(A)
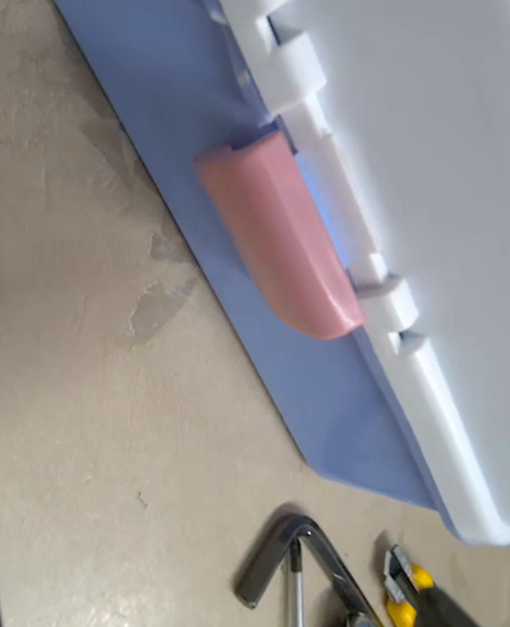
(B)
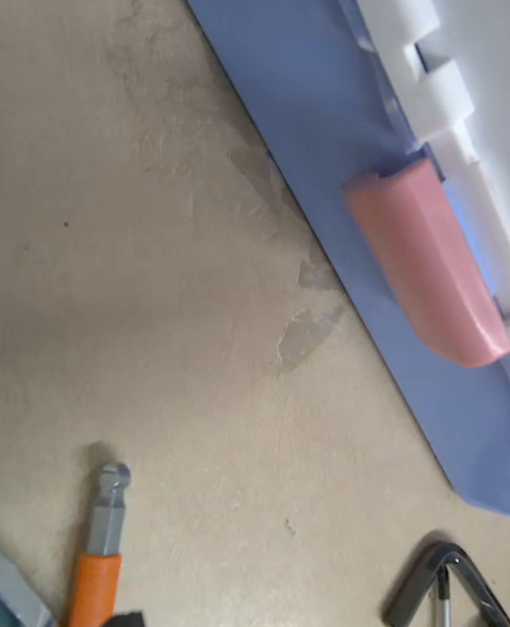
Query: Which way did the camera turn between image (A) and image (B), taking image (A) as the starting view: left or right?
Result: left
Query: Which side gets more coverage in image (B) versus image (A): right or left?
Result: left
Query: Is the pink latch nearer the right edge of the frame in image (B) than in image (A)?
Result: yes
